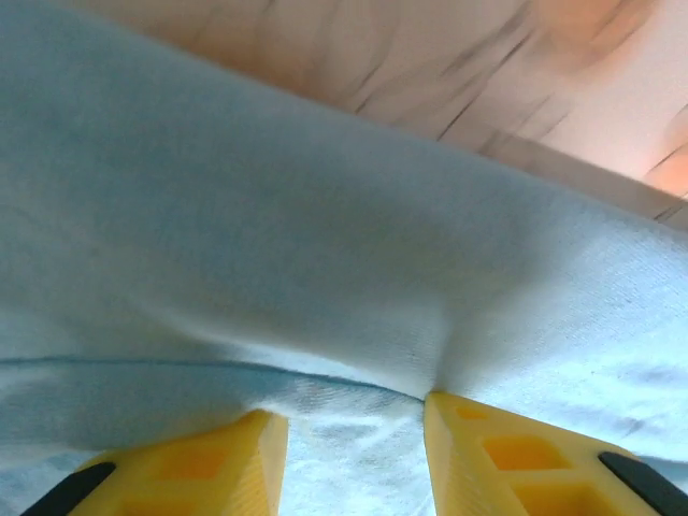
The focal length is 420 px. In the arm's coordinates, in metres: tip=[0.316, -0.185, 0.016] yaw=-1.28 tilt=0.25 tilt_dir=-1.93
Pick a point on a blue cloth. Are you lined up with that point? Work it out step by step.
Blue cloth: at (226, 246)
Going straight down, the gripper lands at: (354, 407)
Gap right in the picture ≈ -0.019 m
Gap up in the picture ≈ 0.047 m
Picture right, in the arm's axes = (cos(yaw), sin(yaw)) = (cos(-1.28), sin(-1.28)) = (0.287, -0.958)
Picture up, in the arm's axes = (-sin(yaw), cos(yaw)) = (0.958, 0.287)
Move = gap right × picture right + gap up × picture up = -0.019 × (0.287, -0.958) + 0.047 × (0.958, 0.287) = (0.040, 0.032) m
Goal = tip + move = (0.316, -0.185) + (0.040, 0.032) = (0.356, -0.153) m
Distance to move = √(0.040² + 0.032²) = 0.051 m
Lined up (within 0.02 m)? 0.051 ≥ 0.02, so no
